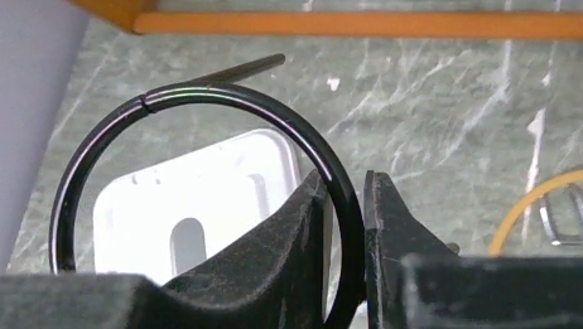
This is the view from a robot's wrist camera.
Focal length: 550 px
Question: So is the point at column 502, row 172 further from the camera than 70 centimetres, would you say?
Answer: no

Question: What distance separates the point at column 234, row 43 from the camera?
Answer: It's roughly 54.5 centimetres from the lens.

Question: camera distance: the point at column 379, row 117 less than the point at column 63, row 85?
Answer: yes

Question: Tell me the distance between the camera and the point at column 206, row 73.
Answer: 55.4 centimetres or so.

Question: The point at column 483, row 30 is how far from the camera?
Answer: I'd estimate 40.9 centimetres.

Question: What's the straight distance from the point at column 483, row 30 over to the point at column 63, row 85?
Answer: I'd say 47.8 centimetres.

